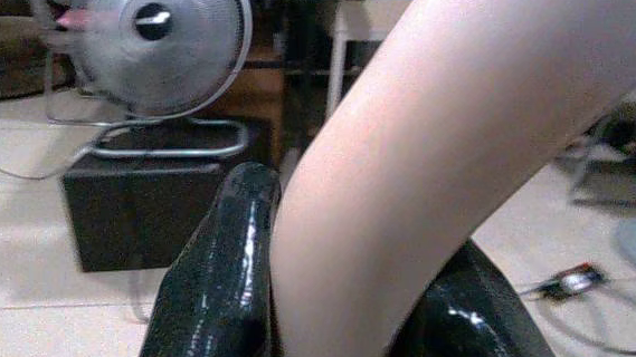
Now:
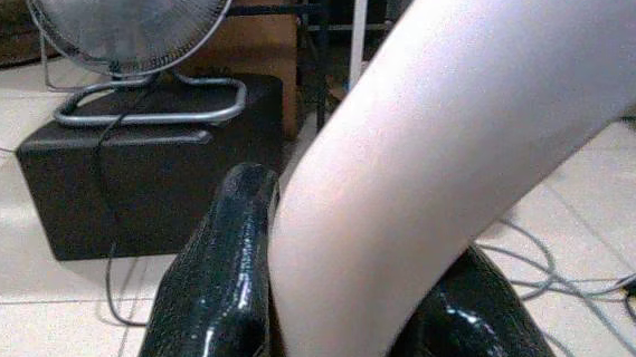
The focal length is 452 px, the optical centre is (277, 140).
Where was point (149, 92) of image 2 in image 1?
[167, 130]
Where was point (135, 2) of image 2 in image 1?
[165, 61]
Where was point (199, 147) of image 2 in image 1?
[211, 177]
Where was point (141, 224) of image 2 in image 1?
[157, 241]
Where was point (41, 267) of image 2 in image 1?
[70, 277]
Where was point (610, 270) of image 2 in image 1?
[531, 278]
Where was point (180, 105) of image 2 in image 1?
[194, 142]
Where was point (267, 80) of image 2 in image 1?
[258, 122]
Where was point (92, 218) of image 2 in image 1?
[117, 235]
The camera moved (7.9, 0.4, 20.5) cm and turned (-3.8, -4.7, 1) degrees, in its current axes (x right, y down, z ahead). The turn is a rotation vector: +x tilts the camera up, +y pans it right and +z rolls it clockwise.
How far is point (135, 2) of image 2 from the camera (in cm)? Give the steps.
In image 1: (165, 61)
Lens distortion: small
Without the rotation = (165, 61) rotated by (3.8, 4.7, -1) degrees = (201, 33)
Shift in x = 201 - 135 = 66 px
Pixels from centre = 201 - 277 = -76 px
Depth = (focal length × move right - pixels from centre × move ahead) / shift = (452 × 7.9 - (-76) × 20.5) / 66 = (3570.8 - (-1558)) / 66 = 5128.8 / 66 = 77.7 cm
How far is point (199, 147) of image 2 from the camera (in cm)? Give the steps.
In image 1: (211, 177)
Lens distortion: small
Without the rotation = (211, 177) rotated by (3.8, 4.7, -1) degrees = (249, 148)
Shift in x = 249 - 199 = 50 px
Pixels from centre = 249 - 277 = -28 px
Depth = (focal length × move right - pixels from centre × move ahead) / shift = (452 × 7.9 - (-28) × 20.5) / 50 = (3570.8 - (-574)) / 50 = 4144.8 / 50 = 82.9 cm
